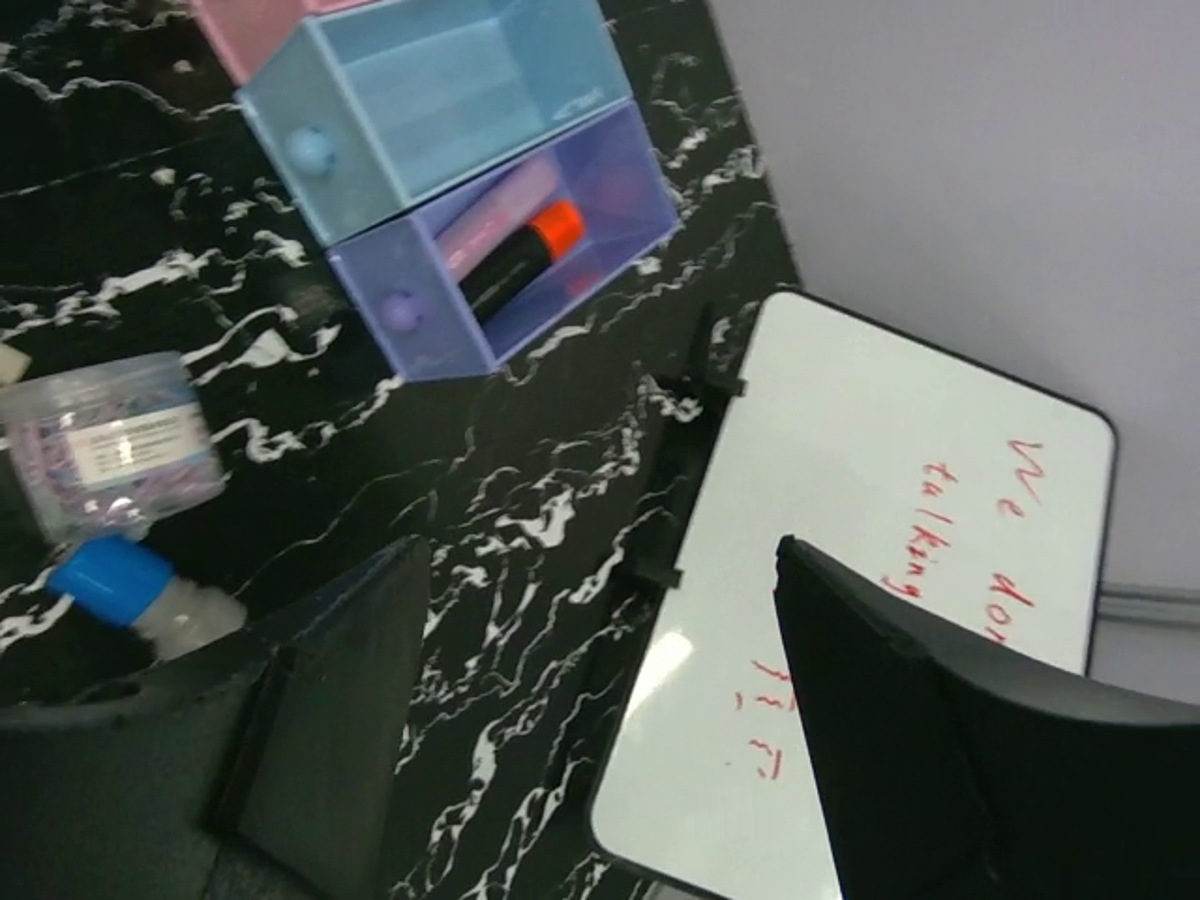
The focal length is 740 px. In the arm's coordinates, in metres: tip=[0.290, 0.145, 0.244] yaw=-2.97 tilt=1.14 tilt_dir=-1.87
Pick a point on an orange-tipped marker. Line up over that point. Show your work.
Orange-tipped marker: at (535, 244)
Where the gripper would land: (226, 533)
Gap right in the picture: about 0.150 m
Gap up in the picture: about 0.159 m
Picture right, in the arm's axes = (cos(yaw), sin(yaw)) = (cos(-2.97), sin(-2.97)) = (-0.985, -0.171)
Picture up, in the arm's axes = (-sin(yaw), cos(yaw)) = (0.171, -0.985)
Move = gap right * picture right + gap up * picture up = 0.150 * (-0.985, -0.171) + 0.159 * (0.171, -0.985) = (-0.121, -0.182) m
Target = tip + move = (0.290, 0.145) + (-0.121, -0.182) = (0.169, -0.037) m
Distance to move = sqrt((-0.121)^2 + (-0.182)^2) = 0.219 m
Lined up already (within 0.02 m)? 0.219 >= 0.02, so no
